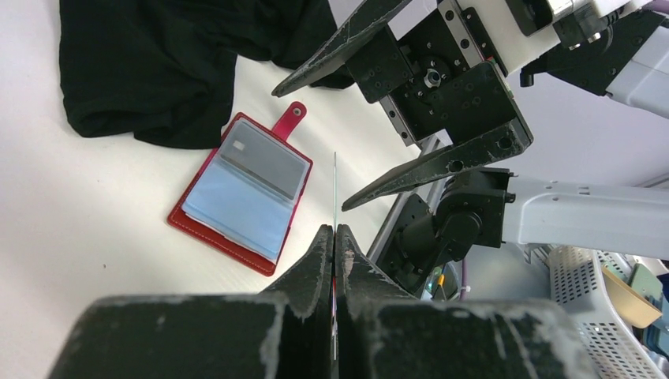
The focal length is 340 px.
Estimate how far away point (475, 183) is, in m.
0.357
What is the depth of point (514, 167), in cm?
65.1
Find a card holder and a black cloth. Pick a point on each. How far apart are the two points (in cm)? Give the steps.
Card holder: at (235, 208), depth ≈ 31.2 cm
Black cloth: at (149, 50), depth ≈ 30.7 cm
Gap in the image plane ≈ 16.3 cm
Depth gap = 31.2 − 30.7 = 0.5 cm
Distance = √(gap in the image plane² + depth gap²) = √(16.3² + 0.5²) = 16.3 cm
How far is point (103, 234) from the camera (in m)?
0.247
